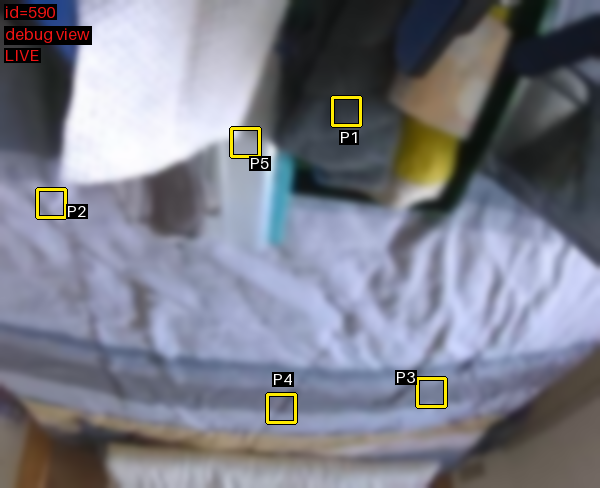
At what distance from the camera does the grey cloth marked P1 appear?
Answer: 19 cm
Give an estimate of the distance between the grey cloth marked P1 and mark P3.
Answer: 73 cm
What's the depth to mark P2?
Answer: 27 cm
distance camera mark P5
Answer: 22 cm
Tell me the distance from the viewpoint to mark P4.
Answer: 71 cm
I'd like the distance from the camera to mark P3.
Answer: 73 cm
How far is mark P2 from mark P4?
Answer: 61 cm
